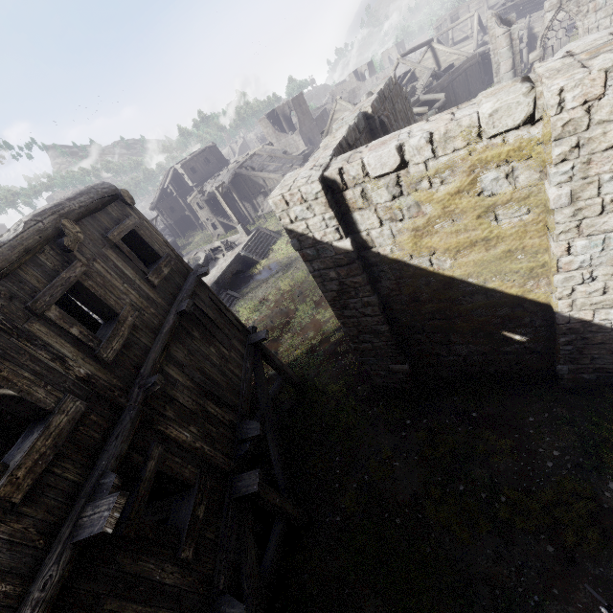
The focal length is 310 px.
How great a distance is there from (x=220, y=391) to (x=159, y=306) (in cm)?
244

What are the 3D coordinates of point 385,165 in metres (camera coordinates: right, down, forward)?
(1.39, -2.49, 5.40)

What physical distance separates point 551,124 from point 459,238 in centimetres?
216

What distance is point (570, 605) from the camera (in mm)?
4902

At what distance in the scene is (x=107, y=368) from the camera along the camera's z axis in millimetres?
5164

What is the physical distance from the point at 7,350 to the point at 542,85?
7855mm

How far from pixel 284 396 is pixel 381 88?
1237 centimetres

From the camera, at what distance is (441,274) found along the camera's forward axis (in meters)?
6.57

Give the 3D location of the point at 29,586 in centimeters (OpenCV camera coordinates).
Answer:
(-292, 295, 323)

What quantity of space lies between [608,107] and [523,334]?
464 cm

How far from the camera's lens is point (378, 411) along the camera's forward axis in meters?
9.96

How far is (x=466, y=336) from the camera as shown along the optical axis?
7.55 m

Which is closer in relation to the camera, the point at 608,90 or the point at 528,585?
the point at 608,90

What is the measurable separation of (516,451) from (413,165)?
22.0 feet

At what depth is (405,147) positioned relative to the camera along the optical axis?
5129mm

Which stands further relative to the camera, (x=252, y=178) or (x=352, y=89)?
(x=352, y=89)

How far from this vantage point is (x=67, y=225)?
5.54 meters

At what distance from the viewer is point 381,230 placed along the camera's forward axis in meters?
6.36

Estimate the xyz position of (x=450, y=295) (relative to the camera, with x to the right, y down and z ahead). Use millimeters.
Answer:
(3226, -247, 6859)

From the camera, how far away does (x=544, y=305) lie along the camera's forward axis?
625 cm

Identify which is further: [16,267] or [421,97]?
[421,97]

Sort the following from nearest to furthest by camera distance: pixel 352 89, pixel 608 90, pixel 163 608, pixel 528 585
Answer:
1. pixel 608 90
2. pixel 163 608
3. pixel 528 585
4. pixel 352 89

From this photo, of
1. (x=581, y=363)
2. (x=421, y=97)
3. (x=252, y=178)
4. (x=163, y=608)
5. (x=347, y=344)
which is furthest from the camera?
(x=252, y=178)
